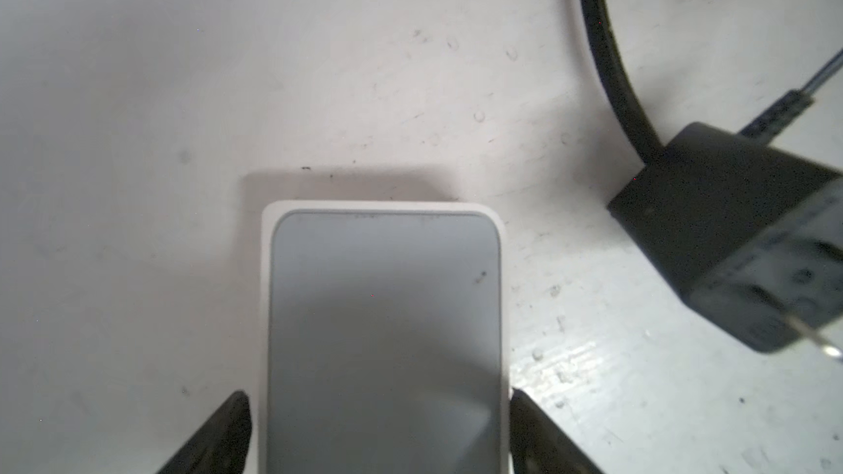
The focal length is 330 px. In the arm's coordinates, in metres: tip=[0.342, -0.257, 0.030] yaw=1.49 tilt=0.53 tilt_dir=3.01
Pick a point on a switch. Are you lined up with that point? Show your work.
Switch: at (383, 337)
Spot straight below the gripper: (372, 408)
Offset right in the image ~ 0.002 m
Offset up in the image ~ 0.019 m
Image right, in the arm's axes = (cos(yaw), sin(yaw)) = (cos(1.49), sin(1.49)) = (0.081, 0.997)
Image up, in the arm's axes = (-sin(yaw), cos(yaw)) = (-0.997, 0.081)
Move = offset right * image right + offset up * image up = 0.002 * (0.081, 0.997) + 0.019 * (-0.997, 0.081) = (-0.019, 0.004) m
Target = tip + move = (0.342, -0.257) + (-0.019, 0.004) = (0.323, -0.253) m
Length of the move = sqrt((-0.019)**2 + 0.004**2) = 0.019 m
Lined up (within 0.02 m)? 0.019 < 0.02, so yes
